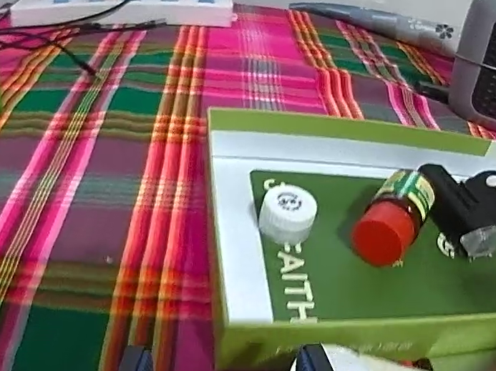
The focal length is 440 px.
Q: If you covered the left half of this photo with your hand, would most of the red lid still be visible?
A: Yes.
Q: To reach the red lid from the image centre, should the gripper move towards or away from the image's left edge?
A: Away from.
